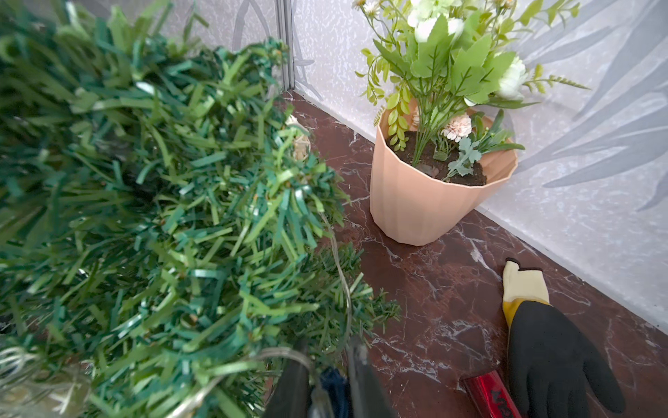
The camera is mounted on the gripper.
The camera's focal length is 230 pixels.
**Question:** Where along the depth axis is pixel x=112, y=57, counting from the camera?
**Answer:** Maybe 6.9 centimeters.

**Question:** Tell me how far into the scene pixel x=505, y=226 sits, measured from the camera.
**Answer:** Maybe 50.1 centimeters.

**Question:** Is pixel x=603, y=307 less than 97 centimeters from the camera?
**Answer:** yep

**Question:** Give the depth of pixel x=380, y=172 relative to the camera.
**Answer:** Close to 36.3 centimeters.

**Question:** What's the distance to pixel x=87, y=324 from the camera position?
**Answer:** 9.8 centimeters.

**Question:** please estimate depth for pixel x=387, y=174
**Answer:** I'd estimate 34.8 centimeters.

**Question:** What's the length of the vector from pixel x=112, y=57 to pixel x=505, y=226?
**Answer:** Somewhere around 62.6 centimeters.

